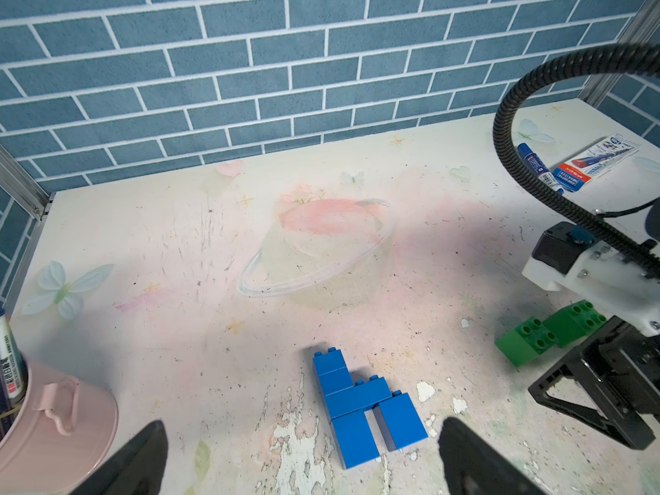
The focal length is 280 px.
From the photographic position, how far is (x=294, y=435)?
0.270 metres

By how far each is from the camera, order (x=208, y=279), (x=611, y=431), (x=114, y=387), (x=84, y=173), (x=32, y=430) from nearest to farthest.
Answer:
(x=32, y=430), (x=611, y=431), (x=114, y=387), (x=208, y=279), (x=84, y=173)

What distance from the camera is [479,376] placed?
0.318 meters

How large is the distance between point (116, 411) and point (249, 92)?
469 mm

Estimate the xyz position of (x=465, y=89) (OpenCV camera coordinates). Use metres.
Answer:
(0.264, -0.293, 0.604)

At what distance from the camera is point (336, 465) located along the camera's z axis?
0.848 feet

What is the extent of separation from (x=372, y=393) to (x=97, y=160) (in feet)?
1.897

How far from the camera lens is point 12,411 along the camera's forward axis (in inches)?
6.90

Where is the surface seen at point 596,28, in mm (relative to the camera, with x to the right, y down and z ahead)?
(496, -385, 607)

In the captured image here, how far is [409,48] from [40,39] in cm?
54.9

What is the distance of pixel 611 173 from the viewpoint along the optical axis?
0.542 meters

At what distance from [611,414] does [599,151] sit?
52.6 centimetres

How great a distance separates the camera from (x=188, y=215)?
0.436m

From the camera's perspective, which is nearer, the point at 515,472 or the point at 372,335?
the point at 515,472

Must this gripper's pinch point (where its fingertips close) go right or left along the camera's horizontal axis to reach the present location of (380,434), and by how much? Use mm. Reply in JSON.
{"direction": "right", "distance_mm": 59}

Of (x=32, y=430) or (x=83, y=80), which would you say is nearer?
(x=32, y=430)

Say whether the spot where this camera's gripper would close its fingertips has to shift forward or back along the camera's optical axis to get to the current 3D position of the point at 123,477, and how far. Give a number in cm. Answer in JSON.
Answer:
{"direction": "back", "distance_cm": 3.0}

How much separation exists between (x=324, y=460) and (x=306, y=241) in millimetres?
255

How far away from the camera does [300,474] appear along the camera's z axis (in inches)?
9.92

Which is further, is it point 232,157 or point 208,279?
point 232,157

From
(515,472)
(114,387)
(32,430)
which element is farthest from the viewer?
(114,387)

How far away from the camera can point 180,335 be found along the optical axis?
1.050 feet

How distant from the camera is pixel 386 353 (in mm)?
325

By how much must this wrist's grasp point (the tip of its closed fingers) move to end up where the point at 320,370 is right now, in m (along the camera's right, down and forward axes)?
(-0.002, 0.064, 0.190)

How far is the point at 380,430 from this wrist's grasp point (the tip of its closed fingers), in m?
0.225

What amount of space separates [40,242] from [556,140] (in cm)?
92.6

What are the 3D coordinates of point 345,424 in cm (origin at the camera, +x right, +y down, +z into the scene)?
(1.3, 15.5, 25.4)
